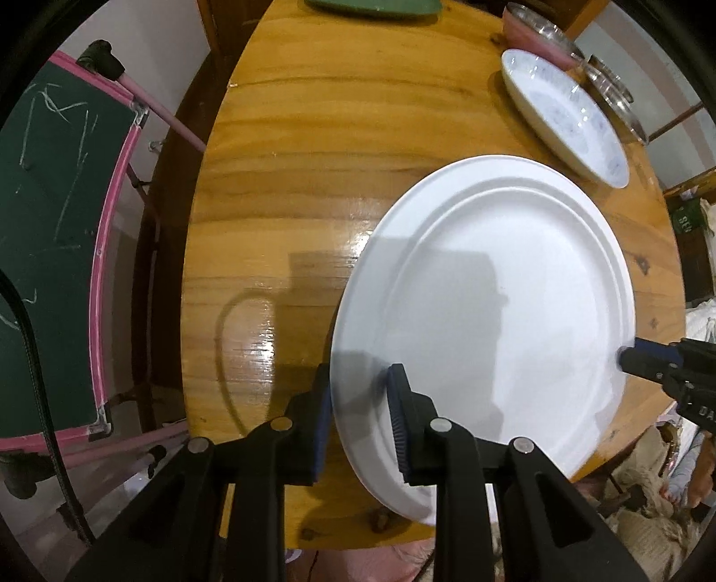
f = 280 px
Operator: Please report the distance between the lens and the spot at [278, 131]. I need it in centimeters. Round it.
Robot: Maybe 15 cm.
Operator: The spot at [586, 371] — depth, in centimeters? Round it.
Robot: 15 cm from the camera.
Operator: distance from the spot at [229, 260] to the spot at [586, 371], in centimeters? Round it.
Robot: I get 25 cm.
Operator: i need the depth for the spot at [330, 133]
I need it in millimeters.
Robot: About 152 mm.
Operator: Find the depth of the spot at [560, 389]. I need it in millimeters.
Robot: Estimated at 144 mm.
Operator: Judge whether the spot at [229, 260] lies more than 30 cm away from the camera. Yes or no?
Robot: No
